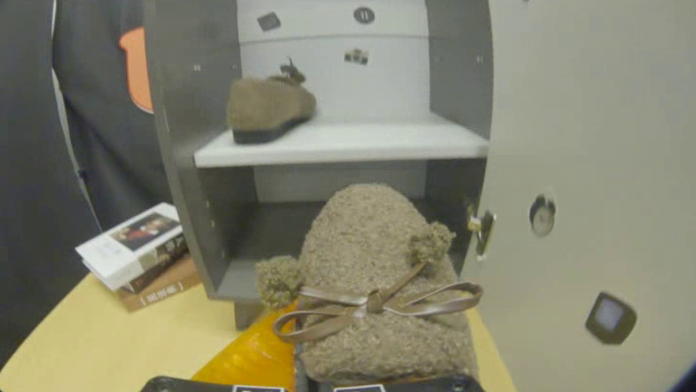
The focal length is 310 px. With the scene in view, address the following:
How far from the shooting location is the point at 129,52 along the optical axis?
586 mm

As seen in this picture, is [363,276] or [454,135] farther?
[454,135]

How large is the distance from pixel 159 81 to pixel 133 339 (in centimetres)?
46.8

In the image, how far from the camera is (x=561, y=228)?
243mm

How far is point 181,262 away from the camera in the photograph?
1.749 ft

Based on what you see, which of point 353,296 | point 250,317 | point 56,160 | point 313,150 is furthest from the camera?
point 56,160

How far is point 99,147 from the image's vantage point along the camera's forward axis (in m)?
0.682

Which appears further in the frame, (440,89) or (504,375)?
(440,89)

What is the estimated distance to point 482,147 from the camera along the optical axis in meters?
0.343

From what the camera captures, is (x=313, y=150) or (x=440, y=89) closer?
(x=313, y=150)

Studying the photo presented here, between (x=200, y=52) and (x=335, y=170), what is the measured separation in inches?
14.14

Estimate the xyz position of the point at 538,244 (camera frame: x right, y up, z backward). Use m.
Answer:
(0.207, -0.061, -0.280)

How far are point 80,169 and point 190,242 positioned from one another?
29.96 inches

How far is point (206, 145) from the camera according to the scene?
1.154 feet

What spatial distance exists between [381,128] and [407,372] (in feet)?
1.257

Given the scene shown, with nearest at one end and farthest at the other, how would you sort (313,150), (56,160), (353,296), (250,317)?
1. (353,296)
2. (313,150)
3. (250,317)
4. (56,160)

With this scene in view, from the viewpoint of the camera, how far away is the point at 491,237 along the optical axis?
36.5cm

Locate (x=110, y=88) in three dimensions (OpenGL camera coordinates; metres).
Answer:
(-0.652, 0.342, -0.614)

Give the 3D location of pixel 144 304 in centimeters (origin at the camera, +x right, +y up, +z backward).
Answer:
(-37.0, -24.3, -45.0)

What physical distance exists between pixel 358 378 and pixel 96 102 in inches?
38.14

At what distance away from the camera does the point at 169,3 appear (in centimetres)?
22.7

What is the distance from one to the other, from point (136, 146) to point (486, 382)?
0.986m

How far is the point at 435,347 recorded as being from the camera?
9.3cm
